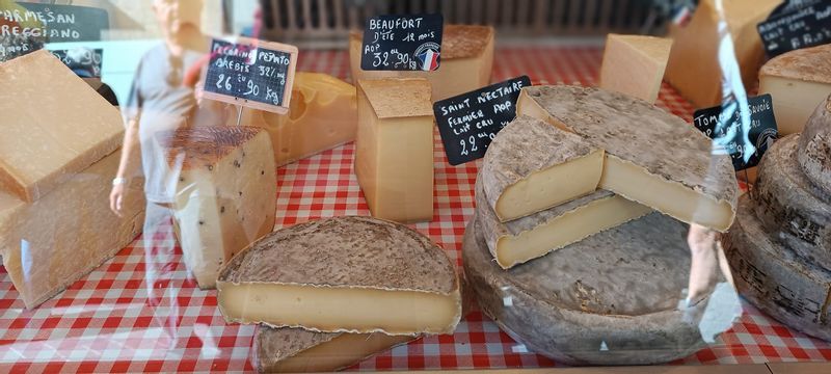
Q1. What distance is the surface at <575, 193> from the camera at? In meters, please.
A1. Roughly 0.715 meters.

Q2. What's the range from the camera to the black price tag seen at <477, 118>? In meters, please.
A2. Roughly 0.852 meters.

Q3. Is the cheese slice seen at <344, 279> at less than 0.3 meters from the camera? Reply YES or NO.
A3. NO.

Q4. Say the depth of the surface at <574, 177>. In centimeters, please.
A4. Roughly 70.5 centimeters.

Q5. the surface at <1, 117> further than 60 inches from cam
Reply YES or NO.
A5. NO.

